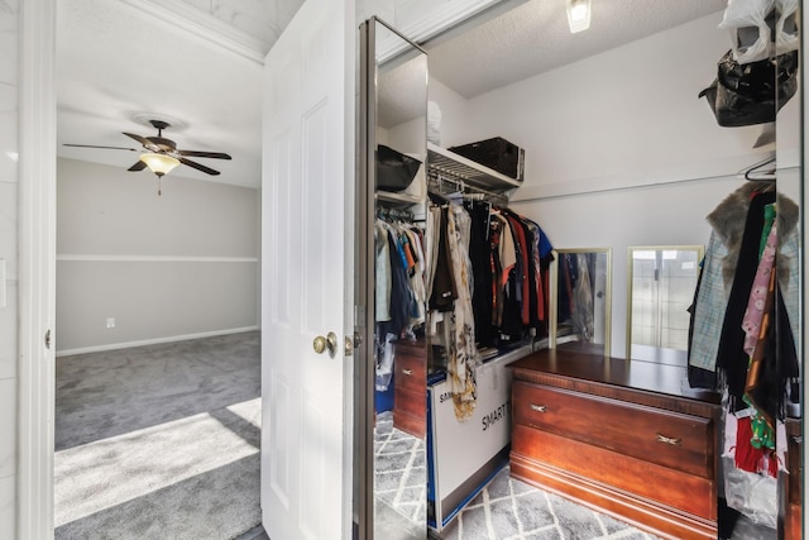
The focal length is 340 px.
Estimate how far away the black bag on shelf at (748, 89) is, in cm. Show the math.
Edges: (700, 92), (796, 91)
Real size ≈ 33.0 cm
Size in the image = √((796 - 700)² + (92 - 91)²) = 96 px
Distance from the camera = focal length × real size / size in the image = 340 × 33.0 / 96 = 116.9 cm
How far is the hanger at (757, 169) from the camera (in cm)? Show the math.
Edges: (737, 174), (776, 156)
Real size ≈ 15.8 cm
Size in the image = √((776 - 737)² + (174 - 156)²) = 43 px
Distance from the camera = focal length × real size / size in the image = 340 × 15.8 / 43 = 124.9 cm
